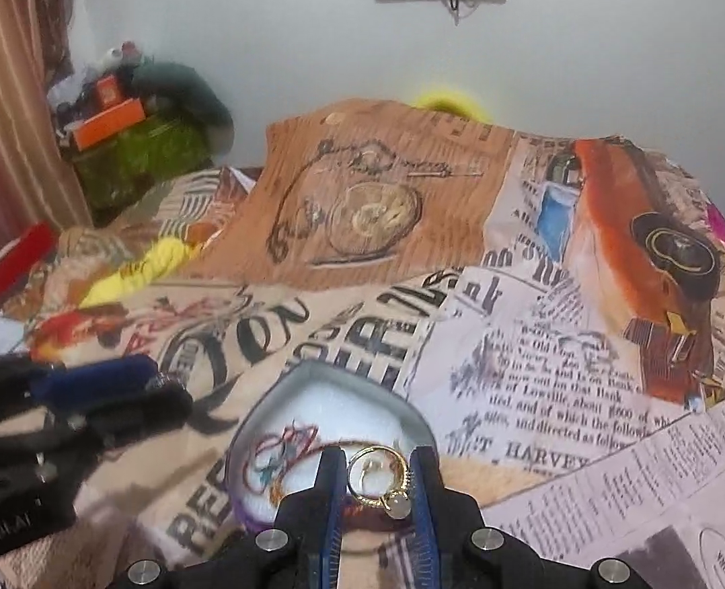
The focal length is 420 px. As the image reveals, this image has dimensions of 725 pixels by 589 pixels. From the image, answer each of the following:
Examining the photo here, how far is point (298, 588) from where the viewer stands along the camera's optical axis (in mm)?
62

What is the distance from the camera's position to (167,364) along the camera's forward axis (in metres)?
0.288

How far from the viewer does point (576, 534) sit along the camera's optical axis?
0.501ft

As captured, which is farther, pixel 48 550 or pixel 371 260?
pixel 371 260

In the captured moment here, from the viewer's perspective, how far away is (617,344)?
0.254m

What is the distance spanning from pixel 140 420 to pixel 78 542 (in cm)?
12.5

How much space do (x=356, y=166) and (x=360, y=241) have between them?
0.131 meters

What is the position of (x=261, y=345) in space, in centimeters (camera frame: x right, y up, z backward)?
(-8.0, -3.9, -31.9)

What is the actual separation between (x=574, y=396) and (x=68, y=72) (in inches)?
92.40

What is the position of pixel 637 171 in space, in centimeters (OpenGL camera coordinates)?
(42.3, 21.1, -52.9)

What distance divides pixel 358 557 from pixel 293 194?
0.500 m

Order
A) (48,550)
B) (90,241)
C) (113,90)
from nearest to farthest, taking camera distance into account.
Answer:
(48,550)
(90,241)
(113,90)

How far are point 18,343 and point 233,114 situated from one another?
128.2 cm

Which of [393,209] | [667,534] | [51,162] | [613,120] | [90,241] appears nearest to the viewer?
[667,534]

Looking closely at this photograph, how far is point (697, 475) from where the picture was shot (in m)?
0.159

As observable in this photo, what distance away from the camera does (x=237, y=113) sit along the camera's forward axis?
61.31 inches

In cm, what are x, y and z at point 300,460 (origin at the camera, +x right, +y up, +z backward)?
(-3.0, -7.8, -18.5)

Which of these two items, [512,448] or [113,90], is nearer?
[512,448]

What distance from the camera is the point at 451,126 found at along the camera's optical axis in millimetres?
690

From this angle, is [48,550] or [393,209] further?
[393,209]

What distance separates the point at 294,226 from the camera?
0.549 m

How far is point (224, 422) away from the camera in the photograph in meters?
0.230

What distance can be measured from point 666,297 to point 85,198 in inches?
78.30
